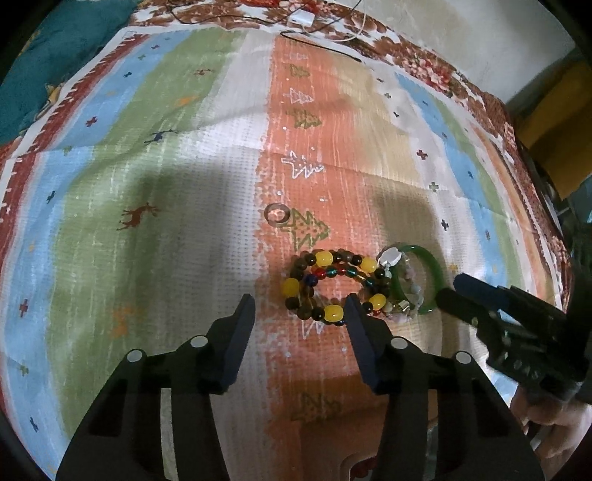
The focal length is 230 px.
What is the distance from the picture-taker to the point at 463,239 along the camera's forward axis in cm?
25.7

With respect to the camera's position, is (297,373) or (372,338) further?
(297,373)

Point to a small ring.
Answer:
(275,214)

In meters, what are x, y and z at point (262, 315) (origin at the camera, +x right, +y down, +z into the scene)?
(-0.026, 0.050, 0.152)

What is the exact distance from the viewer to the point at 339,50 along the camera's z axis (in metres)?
0.381

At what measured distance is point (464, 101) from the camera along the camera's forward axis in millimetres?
578

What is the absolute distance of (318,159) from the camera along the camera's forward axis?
0.224m

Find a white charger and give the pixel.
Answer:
(302, 17)

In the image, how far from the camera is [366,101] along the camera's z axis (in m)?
0.312

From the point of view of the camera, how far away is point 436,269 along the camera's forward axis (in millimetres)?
221

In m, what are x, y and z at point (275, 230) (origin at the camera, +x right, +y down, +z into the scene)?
(-0.019, -0.011, 0.181)

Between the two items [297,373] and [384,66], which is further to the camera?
[384,66]

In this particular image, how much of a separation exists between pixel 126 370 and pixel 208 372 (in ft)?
0.109

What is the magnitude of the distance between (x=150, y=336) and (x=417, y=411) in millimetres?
154

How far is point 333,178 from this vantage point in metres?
0.220

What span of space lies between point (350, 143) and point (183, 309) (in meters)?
0.245

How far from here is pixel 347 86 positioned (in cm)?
31.6

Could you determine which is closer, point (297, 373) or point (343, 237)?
point (297, 373)

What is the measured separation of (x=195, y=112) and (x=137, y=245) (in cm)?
15.6

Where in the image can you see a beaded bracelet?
[326,286]

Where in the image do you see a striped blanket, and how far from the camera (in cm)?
(207, 155), 18.4 cm

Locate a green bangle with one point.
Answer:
[433,266]
